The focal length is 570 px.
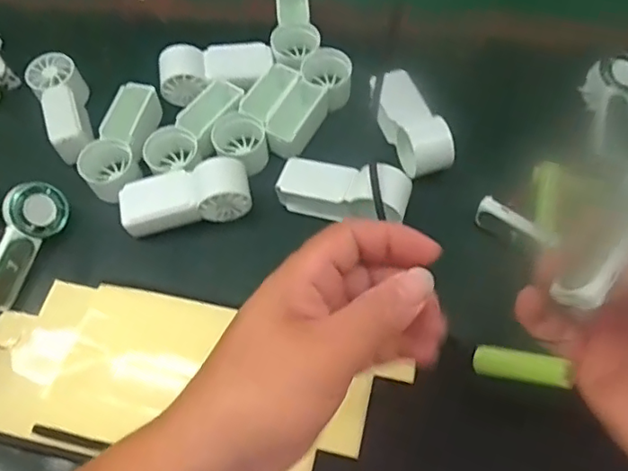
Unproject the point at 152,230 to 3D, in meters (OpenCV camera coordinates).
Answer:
(-0.119, -0.004, 0.419)

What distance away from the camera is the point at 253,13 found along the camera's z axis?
570mm

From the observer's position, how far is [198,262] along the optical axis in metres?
0.443

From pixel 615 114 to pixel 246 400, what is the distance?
13.95 inches

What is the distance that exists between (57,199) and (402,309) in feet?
0.955

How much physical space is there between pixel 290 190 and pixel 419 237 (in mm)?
155

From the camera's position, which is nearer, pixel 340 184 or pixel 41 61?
pixel 340 184

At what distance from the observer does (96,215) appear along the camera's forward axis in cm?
42.3

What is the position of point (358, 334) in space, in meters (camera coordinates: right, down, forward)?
(0.018, 0.040, 0.228)

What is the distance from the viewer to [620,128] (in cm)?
42.2

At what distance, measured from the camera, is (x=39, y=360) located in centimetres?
37.5

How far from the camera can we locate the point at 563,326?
0.287 metres

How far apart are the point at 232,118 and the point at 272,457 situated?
0.925 ft

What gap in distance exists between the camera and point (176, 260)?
1.439ft

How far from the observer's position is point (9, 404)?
14.40 inches

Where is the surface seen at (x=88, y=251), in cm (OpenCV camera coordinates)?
(-16.5, 1.2, 41.8)

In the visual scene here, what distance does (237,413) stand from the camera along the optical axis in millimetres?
217

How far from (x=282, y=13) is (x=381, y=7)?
1.415 ft

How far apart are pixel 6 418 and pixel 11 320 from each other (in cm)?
6.4

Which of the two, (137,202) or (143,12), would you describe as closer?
(137,202)

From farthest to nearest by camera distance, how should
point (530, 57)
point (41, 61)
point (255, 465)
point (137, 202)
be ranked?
point (530, 57) > point (41, 61) > point (137, 202) > point (255, 465)

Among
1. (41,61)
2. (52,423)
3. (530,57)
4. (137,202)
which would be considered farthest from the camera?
(530,57)
